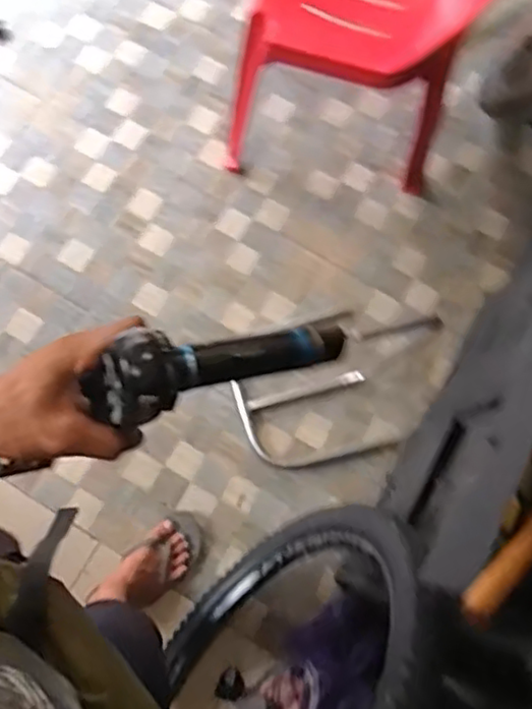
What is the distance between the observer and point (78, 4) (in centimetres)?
173.9

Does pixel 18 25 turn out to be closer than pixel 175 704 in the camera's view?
No

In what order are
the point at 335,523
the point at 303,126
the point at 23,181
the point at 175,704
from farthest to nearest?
the point at 303,126 > the point at 23,181 > the point at 175,704 > the point at 335,523

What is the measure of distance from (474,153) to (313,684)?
50.30 inches

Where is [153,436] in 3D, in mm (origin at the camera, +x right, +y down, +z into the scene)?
(-245, 175, 1419)

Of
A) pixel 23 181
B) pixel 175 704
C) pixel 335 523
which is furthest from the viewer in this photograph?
pixel 23 181

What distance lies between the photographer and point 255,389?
147.3 cm

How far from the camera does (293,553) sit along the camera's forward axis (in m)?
1.229

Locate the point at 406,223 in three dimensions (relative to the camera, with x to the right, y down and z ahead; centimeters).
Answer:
(32.8, -31.4, 163.8)

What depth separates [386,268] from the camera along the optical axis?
1.583 m

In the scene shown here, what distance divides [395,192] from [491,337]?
41.9 cm

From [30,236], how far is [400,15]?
2.971 feet

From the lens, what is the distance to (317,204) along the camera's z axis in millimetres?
1612

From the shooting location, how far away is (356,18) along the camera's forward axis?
4.274 feet

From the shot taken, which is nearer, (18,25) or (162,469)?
(162,469)

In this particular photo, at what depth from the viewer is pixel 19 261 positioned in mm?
1497

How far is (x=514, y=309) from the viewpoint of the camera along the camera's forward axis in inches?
54.27

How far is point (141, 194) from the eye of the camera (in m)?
1.581

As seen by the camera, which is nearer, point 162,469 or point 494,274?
point 162,469

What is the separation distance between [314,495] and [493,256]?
73.4 cm

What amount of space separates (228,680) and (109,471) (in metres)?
0.557

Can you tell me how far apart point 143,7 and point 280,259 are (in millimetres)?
821

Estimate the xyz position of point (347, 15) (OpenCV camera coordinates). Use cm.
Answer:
(15.1, -65.0, 130.2)
